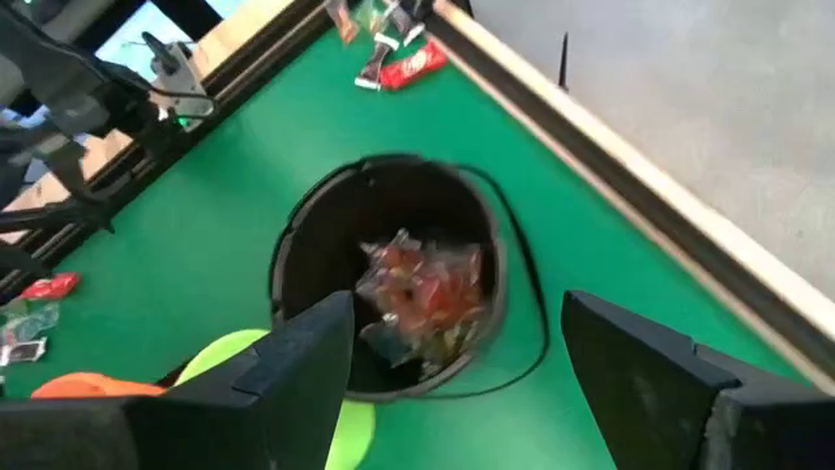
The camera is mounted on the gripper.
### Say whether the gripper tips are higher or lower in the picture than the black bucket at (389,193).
In the picture, the gripper tips appear lower than the black bucket at (389,193).

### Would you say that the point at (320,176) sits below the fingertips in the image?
No.

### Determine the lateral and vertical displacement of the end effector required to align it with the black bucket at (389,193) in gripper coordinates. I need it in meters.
It's 0.041 meters left and 0.037 meters down in the gripper's frame.

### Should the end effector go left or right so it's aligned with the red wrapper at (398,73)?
The answer is left.

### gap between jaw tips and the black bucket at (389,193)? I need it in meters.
The gap is 0.259 meters.

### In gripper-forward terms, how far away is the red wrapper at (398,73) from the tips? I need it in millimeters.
443 millimeters or so.

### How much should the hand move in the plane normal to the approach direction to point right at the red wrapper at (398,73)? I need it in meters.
The sideways and vertical offset from the gripper's axis to the red wrapper at (398,73) is 0.042 meters left and 0.059 meters up.

